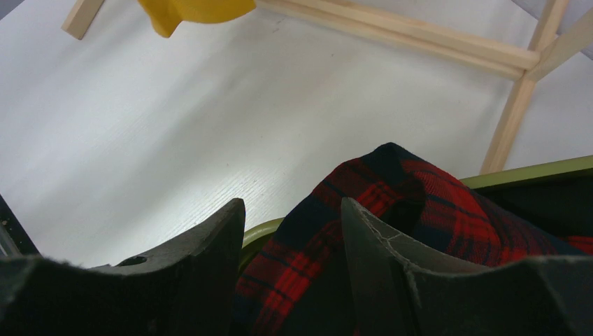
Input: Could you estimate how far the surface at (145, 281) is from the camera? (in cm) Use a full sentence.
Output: The camera sees the surface at (145, 281) at a depth of 5.1 centimetres.
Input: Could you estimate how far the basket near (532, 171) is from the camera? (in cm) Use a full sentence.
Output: The camera sees the basket near (532, 171) at a depth of 20.7 centimetres.
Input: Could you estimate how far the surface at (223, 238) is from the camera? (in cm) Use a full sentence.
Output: The camera sees the surface at (223, 238) at a depth of 10.5 centimetres.
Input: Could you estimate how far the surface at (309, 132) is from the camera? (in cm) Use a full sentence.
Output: The camera sees the surface at (309, 132) at a depth of 39.9 centimetres.
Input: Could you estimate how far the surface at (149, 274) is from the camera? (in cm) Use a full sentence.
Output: The camera sees the surface at (149, 274) at a depth of 5.5 centimetres.
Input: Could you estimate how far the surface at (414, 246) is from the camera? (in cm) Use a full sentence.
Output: The camera sees the surface at (414, 246) at a depth of 8.6 centimetres.
